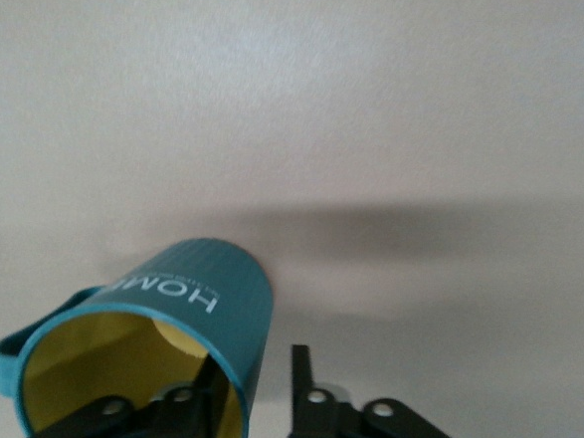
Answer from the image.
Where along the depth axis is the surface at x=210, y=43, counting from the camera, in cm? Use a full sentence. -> The surface at x=210, y=43 lies at roughly 19.5 centimeters from the camera.
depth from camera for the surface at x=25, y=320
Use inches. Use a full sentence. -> The distance from the camera to the surface at x=25, y=320 is 9.2 inches.
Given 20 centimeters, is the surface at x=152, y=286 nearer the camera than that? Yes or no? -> Yes
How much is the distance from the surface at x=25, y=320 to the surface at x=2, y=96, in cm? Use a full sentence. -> The actual distance between the surface at x=25, y=320 and the surface at x=2, y=96 is close to 13.3 centimeters.
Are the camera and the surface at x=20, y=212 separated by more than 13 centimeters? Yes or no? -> Yes
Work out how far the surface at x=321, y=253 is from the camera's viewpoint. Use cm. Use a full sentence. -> The distance from the camera to the surface at x=321, y=253 is 21.2 centimeters.
